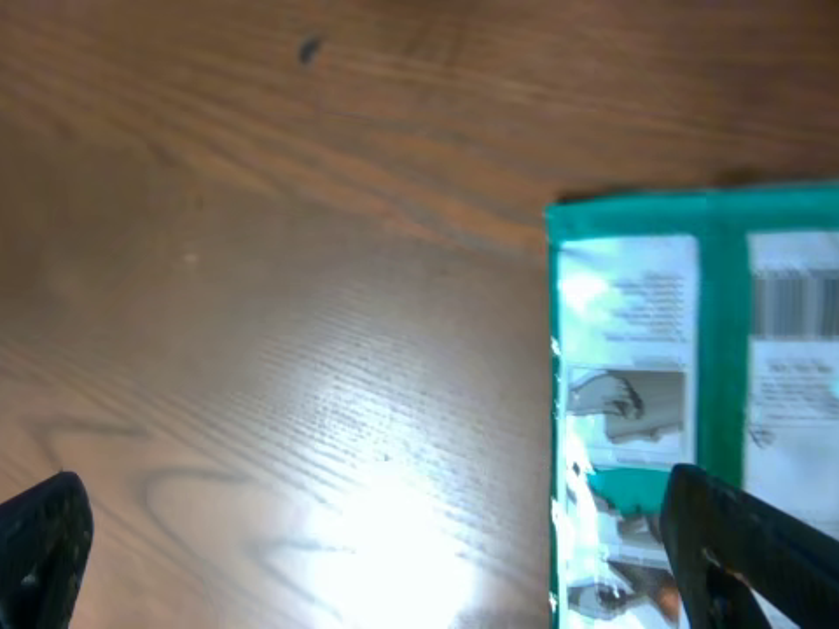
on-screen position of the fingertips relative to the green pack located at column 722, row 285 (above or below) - below
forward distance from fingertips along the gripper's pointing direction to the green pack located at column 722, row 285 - 16.0 centimetres
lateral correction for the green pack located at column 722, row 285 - right
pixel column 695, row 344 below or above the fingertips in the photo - above
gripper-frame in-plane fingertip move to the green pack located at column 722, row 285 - right: 15.7 centimetres / down: 2.2 centimetres
